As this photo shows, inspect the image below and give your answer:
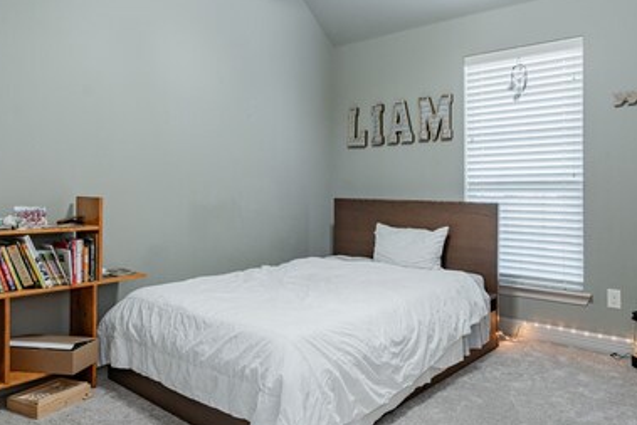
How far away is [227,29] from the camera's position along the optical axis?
3.79 metres

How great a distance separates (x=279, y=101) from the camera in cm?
422

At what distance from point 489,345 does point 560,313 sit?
61 cm

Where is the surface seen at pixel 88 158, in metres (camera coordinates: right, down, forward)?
(-1.37, -0.33, 3.10)

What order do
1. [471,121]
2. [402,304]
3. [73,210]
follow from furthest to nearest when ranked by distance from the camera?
[471,121] > [73,210] > [402,304]

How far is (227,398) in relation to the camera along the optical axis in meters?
2.15

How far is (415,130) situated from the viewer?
416 cm

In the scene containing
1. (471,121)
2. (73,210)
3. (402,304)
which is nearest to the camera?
(402,304)

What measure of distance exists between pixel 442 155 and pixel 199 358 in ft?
8.41

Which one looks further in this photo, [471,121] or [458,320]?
[471,121]

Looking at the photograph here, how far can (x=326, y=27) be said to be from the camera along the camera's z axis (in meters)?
4.55

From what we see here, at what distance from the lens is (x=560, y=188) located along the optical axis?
3441 millimetres

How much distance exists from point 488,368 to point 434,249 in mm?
908

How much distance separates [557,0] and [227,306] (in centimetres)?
300

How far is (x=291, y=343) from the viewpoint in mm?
2011

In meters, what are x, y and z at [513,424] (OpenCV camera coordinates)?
(0.93, 0.99, 2.36)

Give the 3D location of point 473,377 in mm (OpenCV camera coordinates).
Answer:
(916, 962, 2941)

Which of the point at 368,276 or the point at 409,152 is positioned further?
the point at 409,152

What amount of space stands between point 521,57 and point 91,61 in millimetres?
2914

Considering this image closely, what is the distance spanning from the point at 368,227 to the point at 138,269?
1845 millimetres

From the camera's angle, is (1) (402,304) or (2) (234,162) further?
(2) (234,162)

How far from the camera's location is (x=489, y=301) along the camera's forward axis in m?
3.30

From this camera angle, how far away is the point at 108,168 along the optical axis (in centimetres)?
319
